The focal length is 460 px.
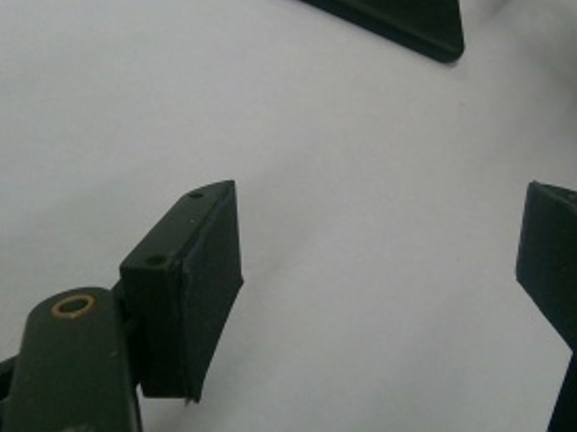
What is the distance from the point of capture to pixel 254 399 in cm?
14.4

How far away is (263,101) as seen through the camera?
0.196m

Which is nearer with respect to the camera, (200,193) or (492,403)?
(200,193)

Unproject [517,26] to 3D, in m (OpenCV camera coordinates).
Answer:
(0.164, -0.137, 0.309)

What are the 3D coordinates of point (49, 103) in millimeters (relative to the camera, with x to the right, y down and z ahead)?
(-81, -39, 163)

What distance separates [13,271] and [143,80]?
3.29 inches

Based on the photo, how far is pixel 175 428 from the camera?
133 millimetres

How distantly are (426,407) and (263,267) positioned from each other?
0.256 feet

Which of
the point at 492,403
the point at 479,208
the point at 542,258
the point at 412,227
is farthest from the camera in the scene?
the point at 479,208

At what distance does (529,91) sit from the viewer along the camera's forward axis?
0.279 m

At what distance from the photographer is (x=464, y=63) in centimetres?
26.5

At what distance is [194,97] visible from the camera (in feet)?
0.608

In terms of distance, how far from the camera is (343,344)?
0.161 meters

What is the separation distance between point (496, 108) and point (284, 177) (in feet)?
0.497

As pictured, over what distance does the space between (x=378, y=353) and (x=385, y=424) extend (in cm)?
2.4

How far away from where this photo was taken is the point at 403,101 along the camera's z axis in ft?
0.752

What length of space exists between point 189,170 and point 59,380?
0.119 m

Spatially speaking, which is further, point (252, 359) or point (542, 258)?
point (252, 359)

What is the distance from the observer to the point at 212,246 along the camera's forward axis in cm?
8.8

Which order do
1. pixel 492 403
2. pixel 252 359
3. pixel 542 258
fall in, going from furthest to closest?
pixel 492 403, pixel 252 359, pixel 542 258

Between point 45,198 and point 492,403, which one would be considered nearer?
point 45,198

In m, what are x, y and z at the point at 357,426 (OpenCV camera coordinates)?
(0.023, 0.070, 0.150)

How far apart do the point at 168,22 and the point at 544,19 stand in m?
0.288
